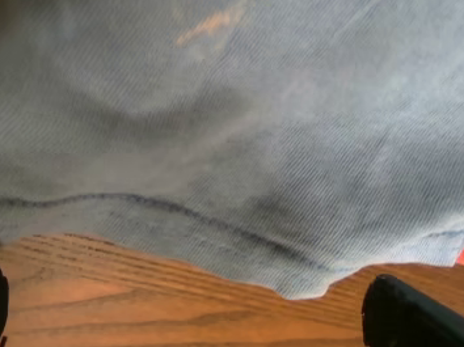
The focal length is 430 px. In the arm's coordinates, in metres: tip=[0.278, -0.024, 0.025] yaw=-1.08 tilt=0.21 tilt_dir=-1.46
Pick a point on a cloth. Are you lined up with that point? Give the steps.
Cloth: pixel (249, 87)
Where the gripper would land: (162, 190)
Gap right in the image ≈ 0.024 m
Gap up in the image ≈ 0.032 m
Image right, in the arm's axes = (cos(yaw), sin(yaw)) = (cos(-1.08), sin(-1.08)) = (0.471, -0.882)
Image up, in the arm's axes = (-sin(yaw), cos(yaw)) = (0.882, 0.471)
Move = gap right × image right + gap up × image up = 0.024 × (0.471, -0.882) + 0.032 × (0.882, 0.471) = (0.040, -0.006) m
Target = tip + move = (0.278, -0.024) + (0.040, -0.006) = (0.318, -0.030) m
Distance to move = √(0.040² + (-0.006)²) = 0.040 m
Lined up (within 0.02 m)? 0.040 ≥ 0.02, so no
